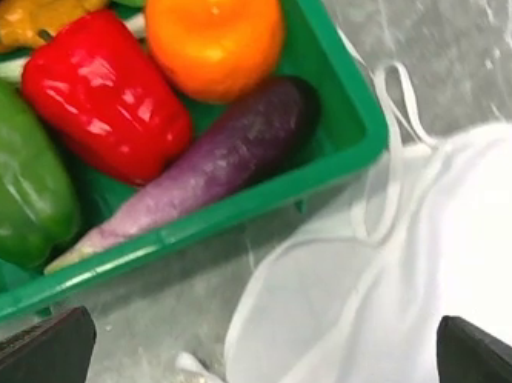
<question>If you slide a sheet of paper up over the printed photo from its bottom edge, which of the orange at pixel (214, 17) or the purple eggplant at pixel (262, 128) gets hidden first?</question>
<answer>The purple eggplant.</answer>
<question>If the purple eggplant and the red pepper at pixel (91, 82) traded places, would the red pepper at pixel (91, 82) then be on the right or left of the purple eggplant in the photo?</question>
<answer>Right.</answer>
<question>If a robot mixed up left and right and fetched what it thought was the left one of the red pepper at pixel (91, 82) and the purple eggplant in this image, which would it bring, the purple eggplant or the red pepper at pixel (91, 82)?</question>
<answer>The purple eggplant.</answer>
